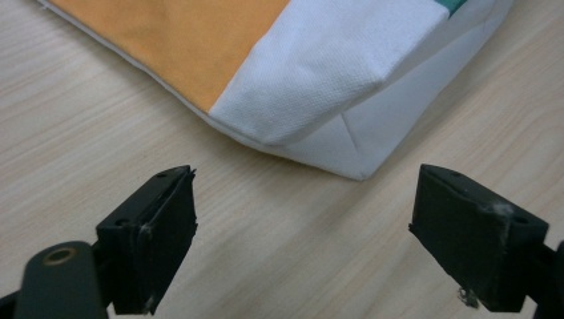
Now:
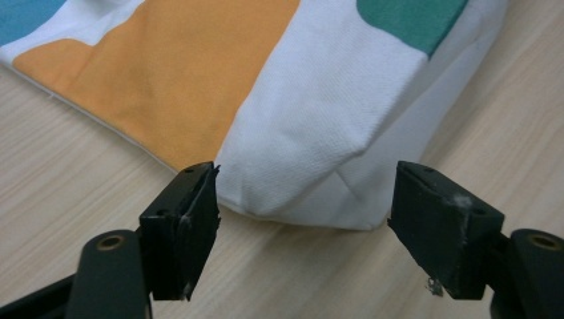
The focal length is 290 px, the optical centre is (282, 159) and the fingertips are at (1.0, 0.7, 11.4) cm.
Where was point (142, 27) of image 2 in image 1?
out of view
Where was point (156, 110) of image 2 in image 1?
[168, 33]
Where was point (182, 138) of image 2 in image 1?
[193, 64]
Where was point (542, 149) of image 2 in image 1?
[518, 135]
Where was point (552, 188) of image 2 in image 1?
[521, 168]
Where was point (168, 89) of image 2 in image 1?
[183, 14]
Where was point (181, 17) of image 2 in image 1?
out of view
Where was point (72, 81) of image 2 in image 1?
out of view
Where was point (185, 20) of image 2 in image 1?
out of view
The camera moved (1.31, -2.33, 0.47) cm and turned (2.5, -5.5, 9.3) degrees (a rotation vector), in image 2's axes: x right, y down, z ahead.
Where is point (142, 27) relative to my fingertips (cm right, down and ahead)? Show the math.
Same point in image 1: out of view, so can't triangulate
Depth by eye ≈ 21.1 cm
Right of the camera ≈ -10.2 cm
Down from the camera ≈ -9.8 cm
Offset = (right, down, depth) − fingertips = (-10.2, -9.8, 21.1) − (1.0, 0.7, 11.4) = (-11.2, -10.5, 9.7) cm
Between the fingers? no
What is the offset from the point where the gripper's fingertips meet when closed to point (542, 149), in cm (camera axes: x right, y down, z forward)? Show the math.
Same point in image 1: (518, 135)
Lens distortion: small
Without the rotation = (518, 135) rotated by (-2.5, 5.5, -9.3) degrees = (560, 103)
Parallax in y = 103 − 149 = -46 px
Pixels from centre = 103 − 159 = -56 px
Depth = (focal length × move down − pixels from centre × move ahead) / parallax = (290 × (-2.33) − (-56) × 0.47) / (-46) = (-675.7 − (-26.32)) / (-46) = -649.38 / (-46) = 14.1 cm
Right of the camera ≈ 12.8 cm
Down from the camera ≈ -0.5 cm
Offset = (right, down, depth) − fingertips = (12.8, -0.5, 14.1) − (1.0, 0.7, 11.4) = (11.8, -1.2, 2.7) cm
Between the fingers? no
